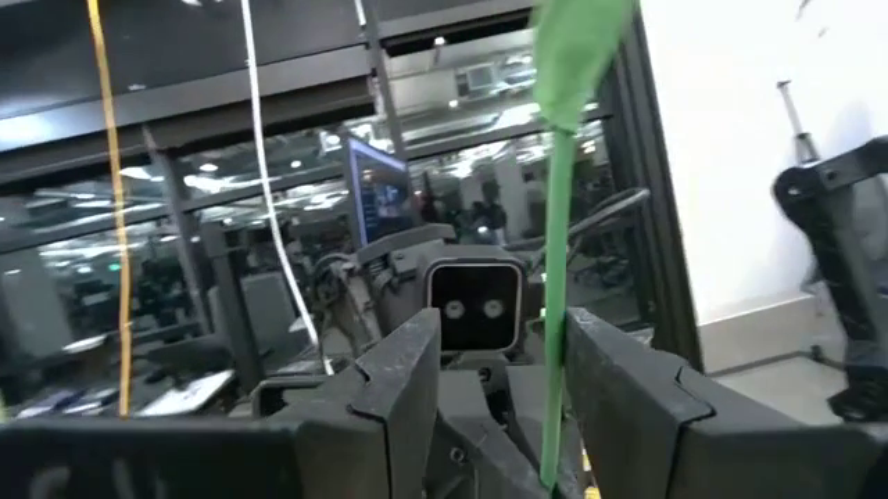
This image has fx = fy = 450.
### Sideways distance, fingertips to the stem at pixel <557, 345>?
1.4 cm to the right

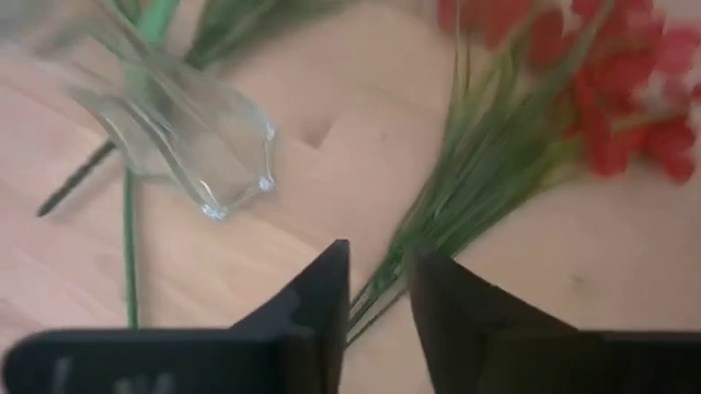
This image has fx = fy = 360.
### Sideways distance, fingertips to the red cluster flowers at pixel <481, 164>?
5.4 cm to the right

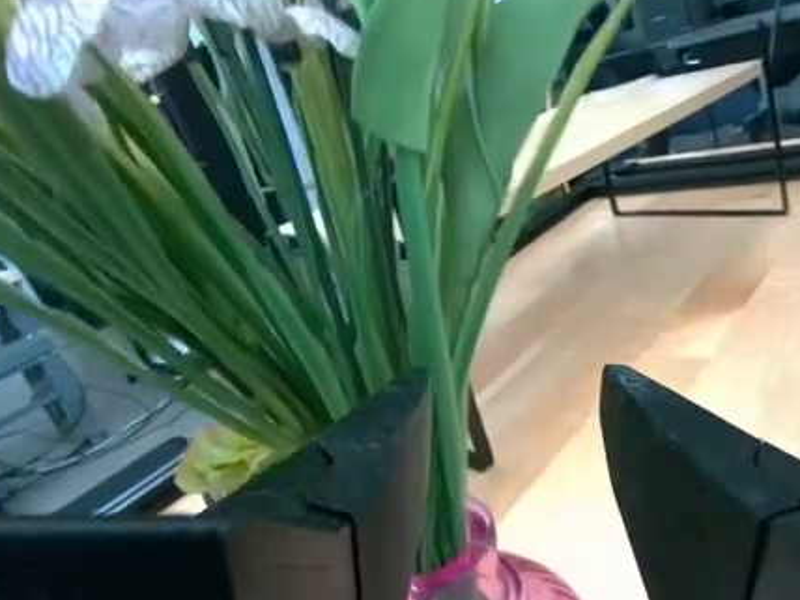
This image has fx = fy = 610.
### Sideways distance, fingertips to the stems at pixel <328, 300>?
3.8 cm to the left

